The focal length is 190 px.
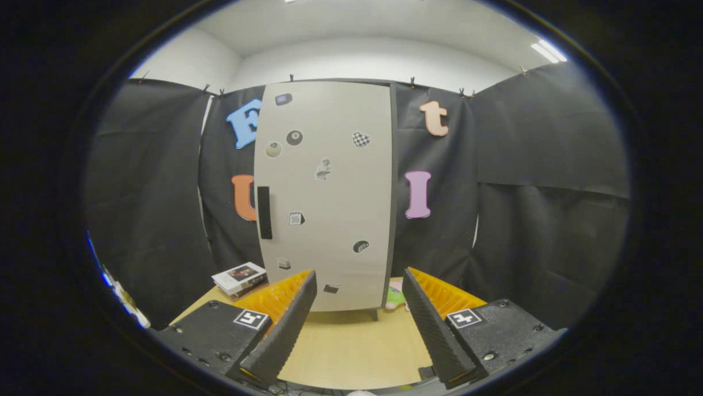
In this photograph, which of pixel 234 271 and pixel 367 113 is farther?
pixel 234 271

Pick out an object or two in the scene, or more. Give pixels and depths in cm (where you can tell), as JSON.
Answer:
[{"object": "wooden table", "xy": [349, 347]}, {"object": "dark vertical handle", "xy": [264, 212], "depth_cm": 38.5}, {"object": "tall pale grey shoe cabinet", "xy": [329, 192]}]

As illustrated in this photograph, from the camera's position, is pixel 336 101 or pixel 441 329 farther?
pixel 336 101

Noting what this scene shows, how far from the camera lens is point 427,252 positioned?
40.26 inches

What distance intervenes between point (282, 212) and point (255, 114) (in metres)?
0.938

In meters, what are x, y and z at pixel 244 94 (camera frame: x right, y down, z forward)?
(-0.716, -0.807, 0.919)

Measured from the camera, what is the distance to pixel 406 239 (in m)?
1.009

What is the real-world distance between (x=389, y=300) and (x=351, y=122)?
2.307ft

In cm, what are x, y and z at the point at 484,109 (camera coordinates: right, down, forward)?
(81.2, -64.4, 81.4)

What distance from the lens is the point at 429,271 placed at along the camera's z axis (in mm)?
1040

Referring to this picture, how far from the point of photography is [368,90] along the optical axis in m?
0.403

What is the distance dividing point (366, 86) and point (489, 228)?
105.9cm

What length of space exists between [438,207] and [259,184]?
0.936 m

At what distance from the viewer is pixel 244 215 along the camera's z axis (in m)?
0.947

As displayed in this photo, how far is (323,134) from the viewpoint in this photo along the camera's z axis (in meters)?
0.394

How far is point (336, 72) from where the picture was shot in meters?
0.917

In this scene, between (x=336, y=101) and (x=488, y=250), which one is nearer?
(x=336, y=101)

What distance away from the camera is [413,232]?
100.6 cm
